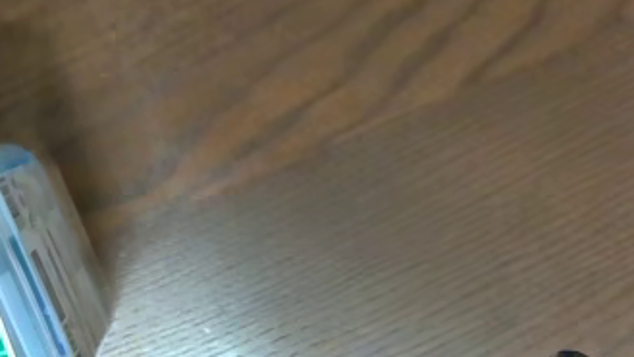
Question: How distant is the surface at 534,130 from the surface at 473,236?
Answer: ~5.8 cm

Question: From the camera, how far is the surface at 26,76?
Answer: ~27.9 cm

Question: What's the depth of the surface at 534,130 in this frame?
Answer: ~31.3 cm

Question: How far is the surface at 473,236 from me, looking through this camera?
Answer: ~31.7 cm

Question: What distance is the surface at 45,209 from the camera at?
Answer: ~25.7 cm

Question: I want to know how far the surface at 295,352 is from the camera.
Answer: ~31.5 cm

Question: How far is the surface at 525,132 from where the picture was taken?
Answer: ~31.2 cm

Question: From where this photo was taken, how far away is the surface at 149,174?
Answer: ~29.3 cm

